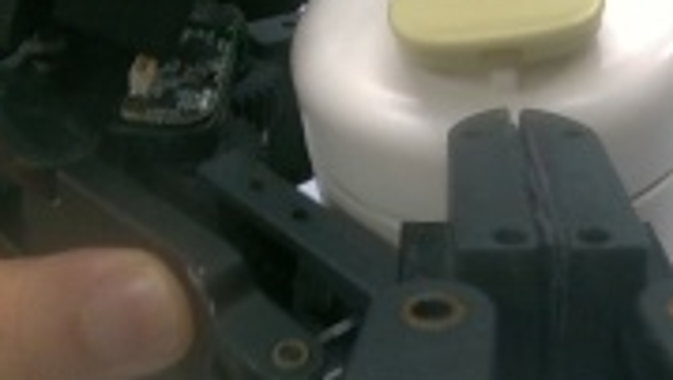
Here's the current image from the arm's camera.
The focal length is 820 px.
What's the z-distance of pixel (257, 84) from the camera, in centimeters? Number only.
17.3

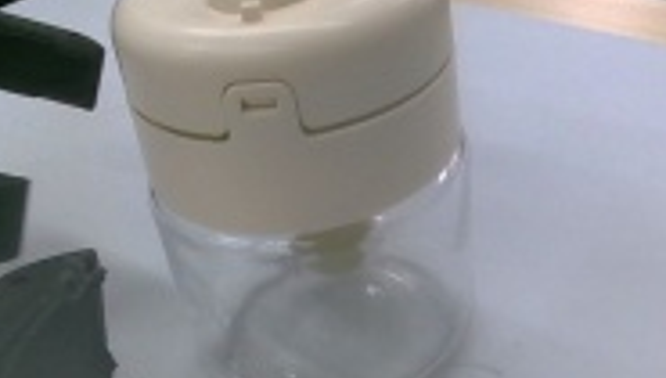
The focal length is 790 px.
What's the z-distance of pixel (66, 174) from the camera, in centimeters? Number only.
34.3

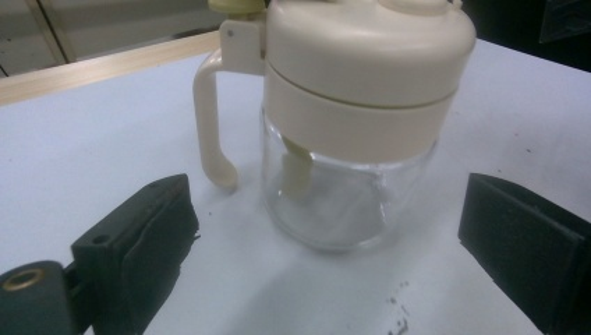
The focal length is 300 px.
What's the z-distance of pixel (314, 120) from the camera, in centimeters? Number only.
10.8

